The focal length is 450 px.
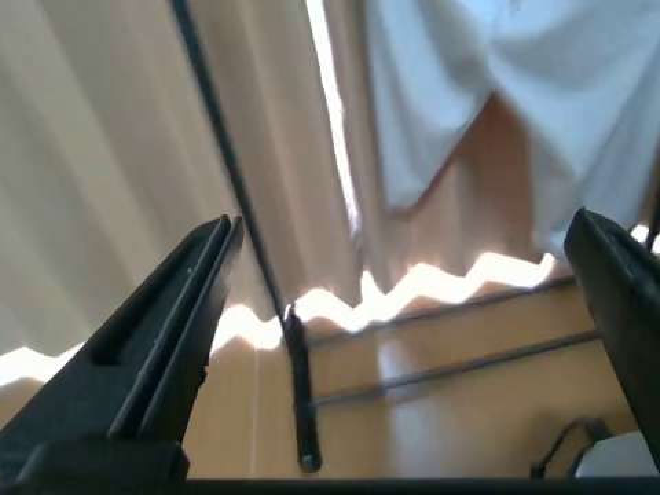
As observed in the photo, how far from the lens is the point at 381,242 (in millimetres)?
969

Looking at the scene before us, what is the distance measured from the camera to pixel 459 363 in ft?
2.998

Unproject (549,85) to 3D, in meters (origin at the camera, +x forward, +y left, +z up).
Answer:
(0.557, -0.283, 0.209)

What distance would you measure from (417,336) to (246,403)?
1.298ft

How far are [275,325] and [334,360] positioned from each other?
168 mm

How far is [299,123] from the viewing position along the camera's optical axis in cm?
82.1

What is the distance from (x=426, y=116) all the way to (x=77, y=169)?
2.038 ft

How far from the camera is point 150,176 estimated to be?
85.0 centimetres

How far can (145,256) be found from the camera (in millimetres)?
965

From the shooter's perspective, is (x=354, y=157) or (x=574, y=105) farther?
(x=354, y=157)

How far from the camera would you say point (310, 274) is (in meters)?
1.022

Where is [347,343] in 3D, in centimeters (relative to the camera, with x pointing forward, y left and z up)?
(102.0, -3.9, -21.6)

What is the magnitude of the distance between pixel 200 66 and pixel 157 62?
168 mm

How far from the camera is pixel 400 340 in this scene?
3.251ft

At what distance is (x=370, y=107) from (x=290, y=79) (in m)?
0.146

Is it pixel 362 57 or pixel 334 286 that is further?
pixel 334 286

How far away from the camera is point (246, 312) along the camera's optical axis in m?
1.078

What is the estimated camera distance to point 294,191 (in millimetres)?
901

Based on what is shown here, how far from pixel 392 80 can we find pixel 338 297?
1.706 feet

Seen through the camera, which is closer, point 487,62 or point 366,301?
point 487,62

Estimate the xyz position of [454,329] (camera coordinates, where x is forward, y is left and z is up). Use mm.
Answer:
(983, -277, -182)
